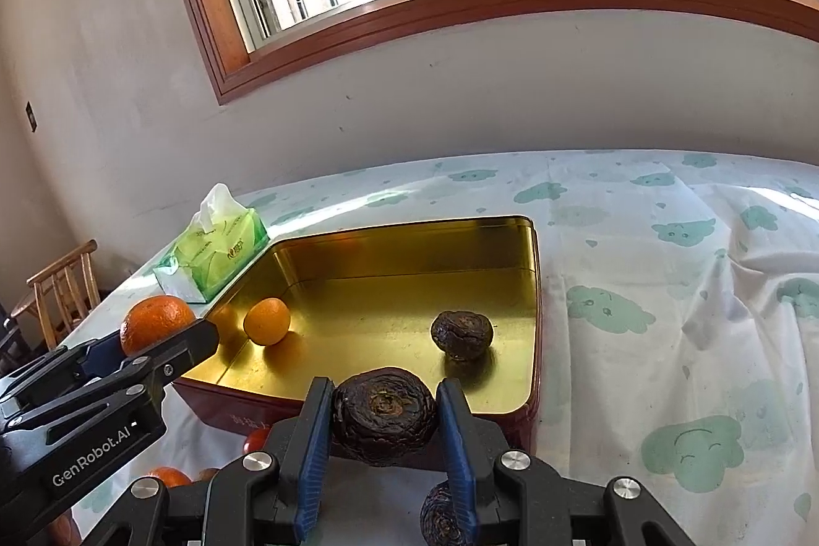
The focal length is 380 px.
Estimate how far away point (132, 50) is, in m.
0.827
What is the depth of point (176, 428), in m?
0.248
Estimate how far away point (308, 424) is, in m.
0.094
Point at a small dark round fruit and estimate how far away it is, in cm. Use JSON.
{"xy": [440, 531], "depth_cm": 13.6}
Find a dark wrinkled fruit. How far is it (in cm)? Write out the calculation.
Pixel: (385, 416)
Edge pixels: (336, 439), (428, 390)
Span in the image = sqrt((428 - 336)**2 + (439 - 390)**2) = 104 px
True span ~ 3.1 cm
Depth = focal length * true span / span in the image = 380 * 3.1 / 104 = 11.3 cm
